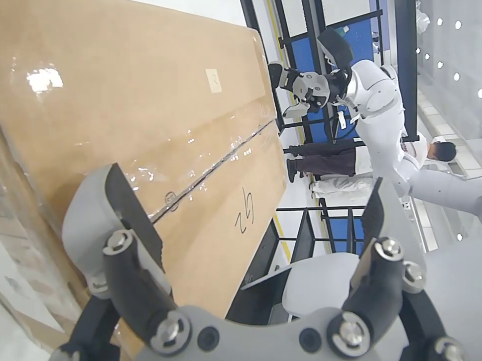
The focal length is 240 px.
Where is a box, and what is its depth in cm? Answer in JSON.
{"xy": [69, 84], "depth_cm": 9.6}
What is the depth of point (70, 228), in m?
0.07
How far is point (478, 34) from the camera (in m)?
4.15
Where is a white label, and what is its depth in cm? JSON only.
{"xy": [211, 73], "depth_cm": 20.0}
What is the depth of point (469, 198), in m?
0.57
